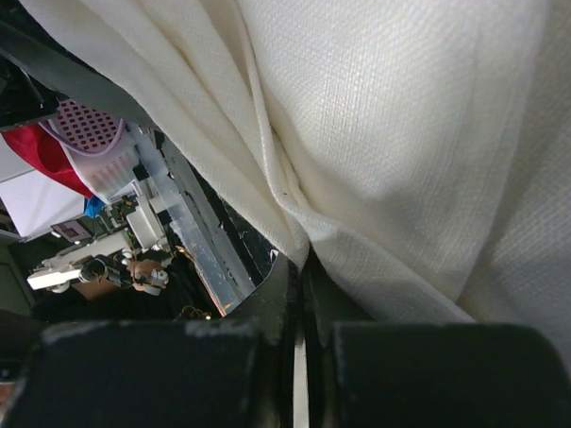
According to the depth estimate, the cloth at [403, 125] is 6.9 centimeters from the camera.
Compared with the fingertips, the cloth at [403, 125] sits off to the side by 2.0 centimeters right.
